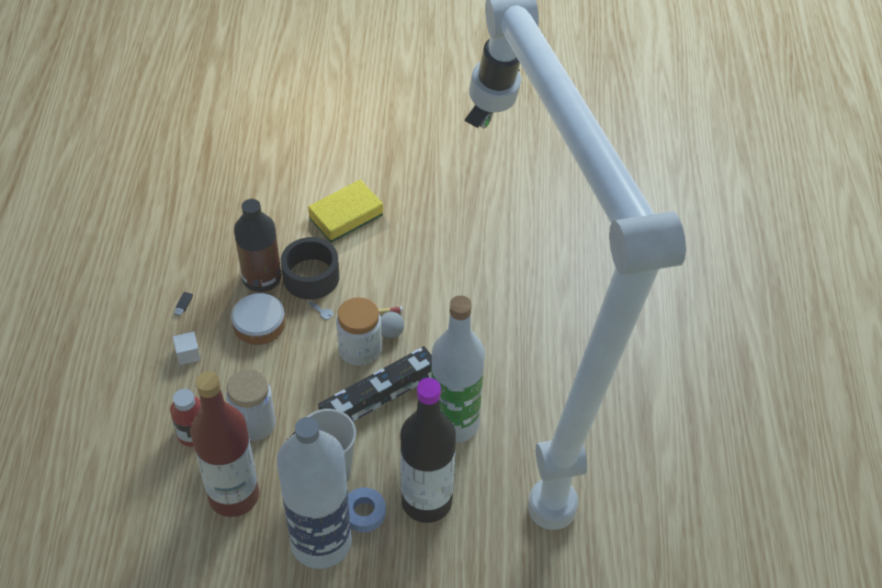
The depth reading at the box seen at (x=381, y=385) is 1.9 metres.
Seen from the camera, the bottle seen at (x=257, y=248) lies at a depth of 2.0 metres.
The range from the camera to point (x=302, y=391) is 2.0 metres.
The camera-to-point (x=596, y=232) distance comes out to 2.2 metres.
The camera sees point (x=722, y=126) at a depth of 2.4 metres.
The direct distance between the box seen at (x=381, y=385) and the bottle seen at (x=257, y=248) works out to 0.3 metres.
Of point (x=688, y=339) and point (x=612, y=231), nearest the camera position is point (x=612, y=231).
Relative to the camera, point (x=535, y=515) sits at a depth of 1.8 metres.
